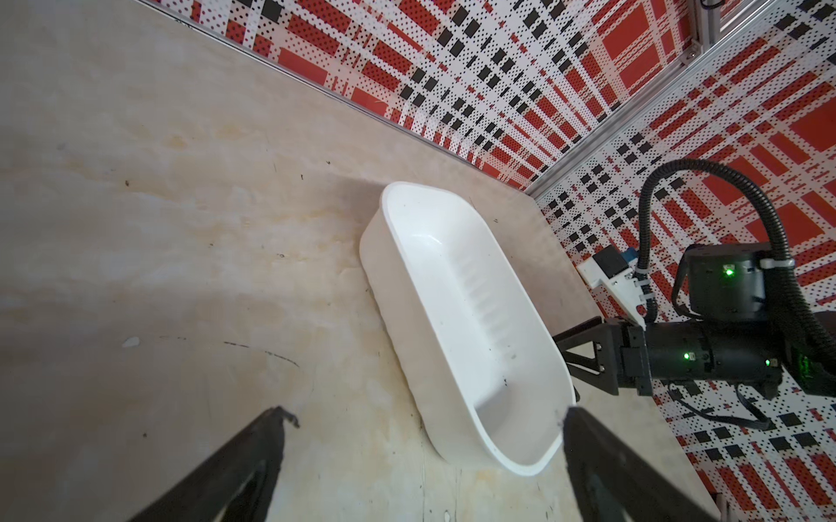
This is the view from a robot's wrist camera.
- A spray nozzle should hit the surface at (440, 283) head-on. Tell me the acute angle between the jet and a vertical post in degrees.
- Roughly 4°.
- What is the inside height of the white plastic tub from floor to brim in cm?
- Roughly 6.3 cm.
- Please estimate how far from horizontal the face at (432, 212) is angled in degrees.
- Roughly 82°.
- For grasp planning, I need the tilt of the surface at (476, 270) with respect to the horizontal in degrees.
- Roughly 82°.
